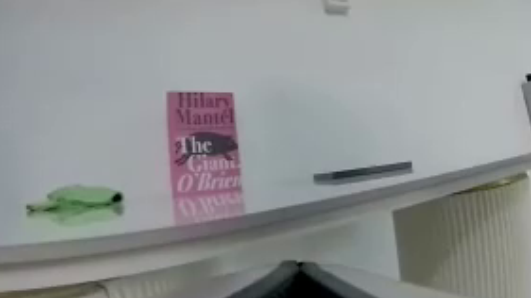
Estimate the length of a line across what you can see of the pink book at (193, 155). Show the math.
True size ≈ 15.8 cm
Opposite edges: (169, 157), (239, 152)
Size in pixels = √((239 - 169)² + (157 - 152)²) = 70 px
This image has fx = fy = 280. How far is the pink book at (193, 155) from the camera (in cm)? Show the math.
Depth = focal length · true size / size in pixels = 280 · 15.8 / 70 = 63.2 cm
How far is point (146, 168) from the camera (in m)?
0.634
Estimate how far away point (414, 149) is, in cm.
86.9
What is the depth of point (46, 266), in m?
0.110
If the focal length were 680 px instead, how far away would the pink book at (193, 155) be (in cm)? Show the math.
Depth = focal length · true size / size in pixels = 680 · 15.8 / 70 = 153.5 cm
